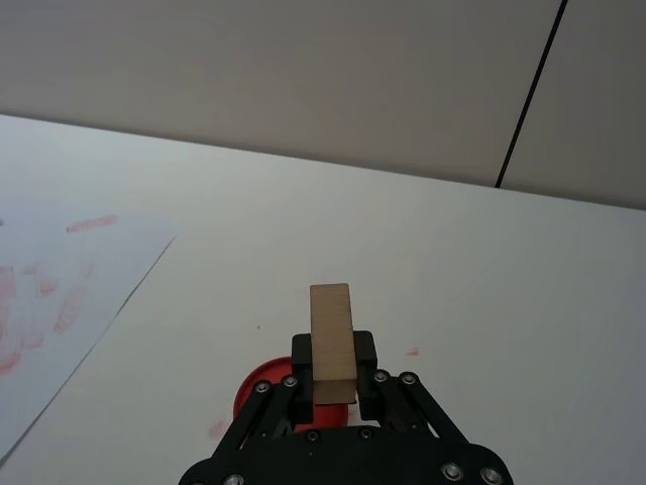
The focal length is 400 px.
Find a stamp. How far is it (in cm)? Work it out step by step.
Position in the image: (332, 338)
Opposite edges: (329, 284), (336, 404)
Size in the image = sqrt((336 - 329)^2 + (404 - 284)^2) = 120 px
True size: about 5.0 cm
Distance = focal length * true size / size in the image = 400 * 5.0 / 120 = 16.7 cm
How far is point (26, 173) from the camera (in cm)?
40.5
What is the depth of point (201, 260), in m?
0.32
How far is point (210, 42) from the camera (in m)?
0.40
